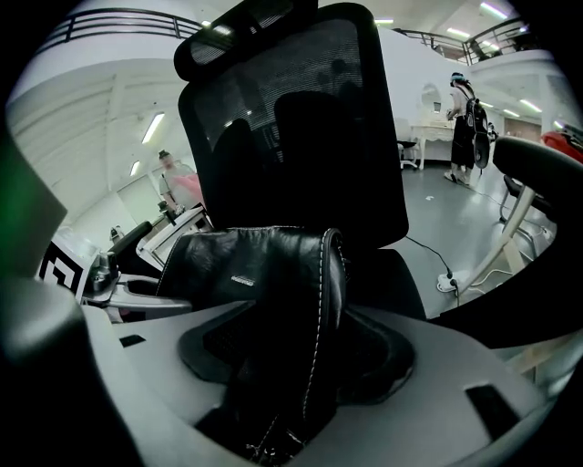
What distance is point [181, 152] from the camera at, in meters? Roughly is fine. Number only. 3.11
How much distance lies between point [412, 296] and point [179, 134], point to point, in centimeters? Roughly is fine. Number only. 502
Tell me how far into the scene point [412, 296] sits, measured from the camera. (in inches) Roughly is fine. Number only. 7
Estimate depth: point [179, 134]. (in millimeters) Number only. 2664
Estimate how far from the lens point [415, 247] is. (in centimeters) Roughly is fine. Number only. 74
